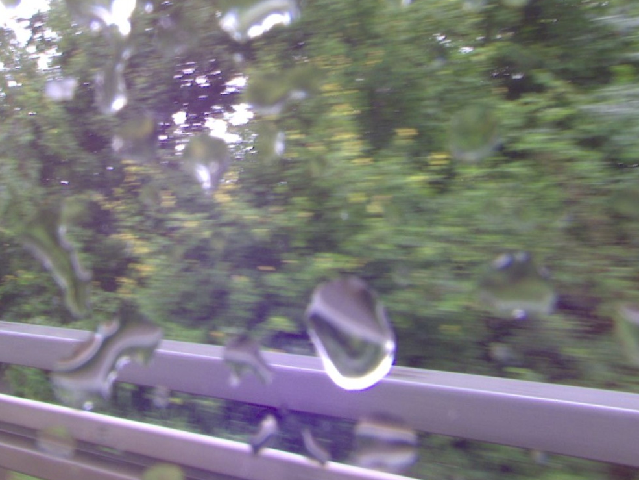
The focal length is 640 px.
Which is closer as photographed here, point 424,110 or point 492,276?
point 492,276

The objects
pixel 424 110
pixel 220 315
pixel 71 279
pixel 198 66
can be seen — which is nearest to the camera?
pixel 220 315

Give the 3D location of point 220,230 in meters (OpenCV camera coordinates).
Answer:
(-0.73, -0.07, 4.64)

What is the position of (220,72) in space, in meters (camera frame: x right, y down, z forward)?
(-1.04, -1.71, 6.62)

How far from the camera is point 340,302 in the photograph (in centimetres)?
465

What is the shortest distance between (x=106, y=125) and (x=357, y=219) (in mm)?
3332

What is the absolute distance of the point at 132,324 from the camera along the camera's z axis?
5.98 m

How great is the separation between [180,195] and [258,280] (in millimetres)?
985

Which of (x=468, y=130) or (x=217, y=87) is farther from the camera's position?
(x=217, y=87)

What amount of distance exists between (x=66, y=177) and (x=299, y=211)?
3.07 m

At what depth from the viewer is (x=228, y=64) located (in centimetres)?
581

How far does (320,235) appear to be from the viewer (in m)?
4.70

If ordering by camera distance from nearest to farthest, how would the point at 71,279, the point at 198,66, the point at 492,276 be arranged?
the point at 492,276 < the point at 71,279 < the point at 198,66

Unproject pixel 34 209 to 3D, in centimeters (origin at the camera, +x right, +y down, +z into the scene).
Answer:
(-263, -27, 558)

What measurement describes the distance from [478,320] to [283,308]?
130cm

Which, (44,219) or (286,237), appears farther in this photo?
(44,219)

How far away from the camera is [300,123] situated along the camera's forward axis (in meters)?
5.26

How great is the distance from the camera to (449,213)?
15.6 feet

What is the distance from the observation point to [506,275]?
4205 mm

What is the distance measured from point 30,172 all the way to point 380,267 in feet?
11.5

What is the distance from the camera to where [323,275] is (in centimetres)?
418

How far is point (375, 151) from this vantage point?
5.44 metres

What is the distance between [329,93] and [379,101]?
692mm
